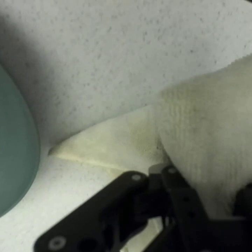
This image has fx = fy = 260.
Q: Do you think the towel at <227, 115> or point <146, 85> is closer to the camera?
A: the towel at <227, 115>
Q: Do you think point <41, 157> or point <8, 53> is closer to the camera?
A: point <8, 53>
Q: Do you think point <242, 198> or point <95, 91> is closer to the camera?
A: point <242, 198>
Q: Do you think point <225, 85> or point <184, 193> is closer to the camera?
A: point <184, 193>
